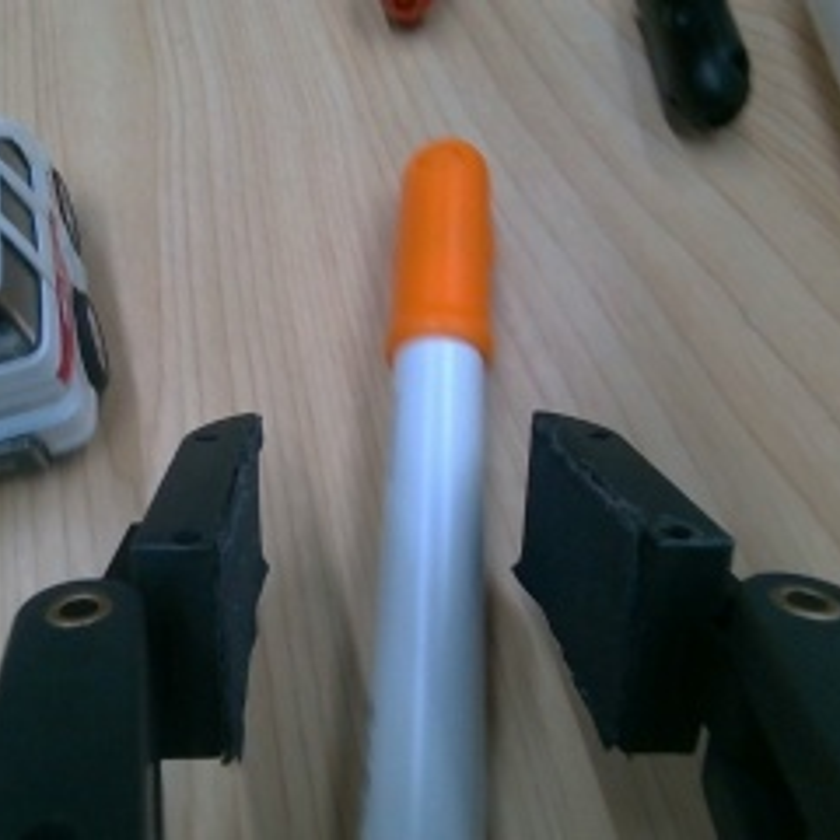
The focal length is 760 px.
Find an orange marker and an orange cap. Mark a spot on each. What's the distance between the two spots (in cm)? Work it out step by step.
Orange marker: pixel (421, 803), depth ≈ 9.3 cm
Orange cap: pixel (442, 264), depth ≈ 12.8 cm
Difference in the image plane ≈ 7.4 cm
Depth difference = 12.8 − 9.3 = 3.5 cm
Distance = √(difference in the image plane² + depth difference²) = √(7.4² + 3.5²) = 8.2 cm
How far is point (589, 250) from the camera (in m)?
0.146
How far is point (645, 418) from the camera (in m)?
0.129
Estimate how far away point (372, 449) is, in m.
0.125
